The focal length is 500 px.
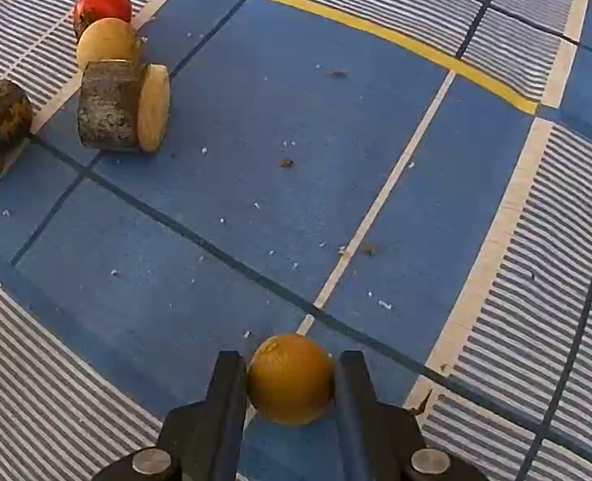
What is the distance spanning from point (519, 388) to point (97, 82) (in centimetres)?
15.8

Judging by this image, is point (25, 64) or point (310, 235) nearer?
point (310, 235)

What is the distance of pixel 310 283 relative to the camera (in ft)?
0.480

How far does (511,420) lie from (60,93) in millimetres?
201

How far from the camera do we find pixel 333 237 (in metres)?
0.152

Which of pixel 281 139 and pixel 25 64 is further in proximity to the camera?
pixel 25 64

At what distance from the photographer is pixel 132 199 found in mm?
160

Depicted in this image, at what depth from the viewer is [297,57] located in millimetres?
182

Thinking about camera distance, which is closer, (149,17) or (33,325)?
(33,325)

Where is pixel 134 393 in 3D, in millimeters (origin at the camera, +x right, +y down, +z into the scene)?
(-46, 44, 133)

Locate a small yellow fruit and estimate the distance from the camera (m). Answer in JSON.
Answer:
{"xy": [290, 379], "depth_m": 0.118}

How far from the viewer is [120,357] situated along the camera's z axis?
13.8 cm

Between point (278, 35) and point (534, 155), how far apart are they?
10.9 cm

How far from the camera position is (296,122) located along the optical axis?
0.558 ft

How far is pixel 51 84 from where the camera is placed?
0.184 metres

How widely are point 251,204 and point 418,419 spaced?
8.3cm

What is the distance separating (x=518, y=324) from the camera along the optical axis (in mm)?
137

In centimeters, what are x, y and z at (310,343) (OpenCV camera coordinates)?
(0.4, 2.6, 12.5)
